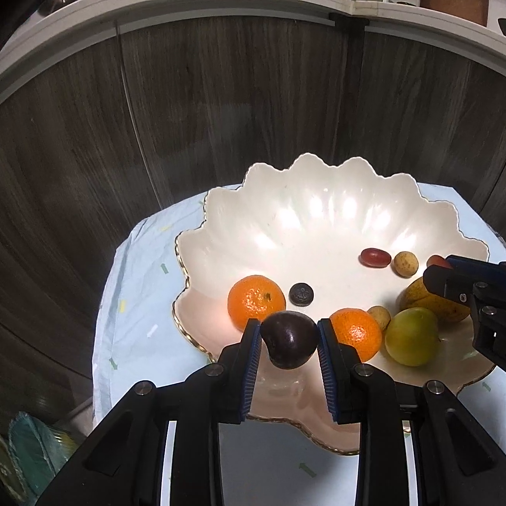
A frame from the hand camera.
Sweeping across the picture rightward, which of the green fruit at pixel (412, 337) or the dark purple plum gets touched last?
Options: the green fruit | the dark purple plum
the green fruit
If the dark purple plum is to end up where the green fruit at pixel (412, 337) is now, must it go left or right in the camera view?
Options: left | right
right
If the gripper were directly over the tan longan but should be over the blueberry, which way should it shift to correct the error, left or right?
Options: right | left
left
